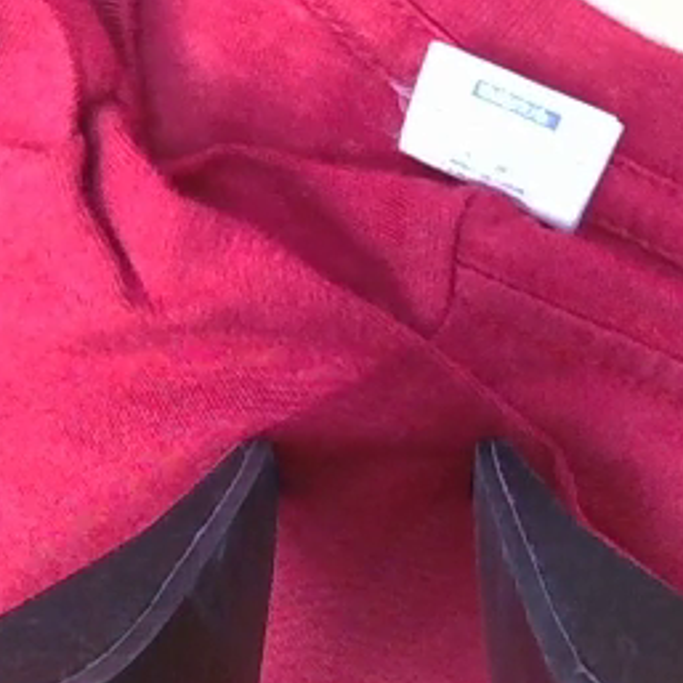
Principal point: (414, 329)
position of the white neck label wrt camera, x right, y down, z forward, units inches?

(0.4, -1.1, 5.5)

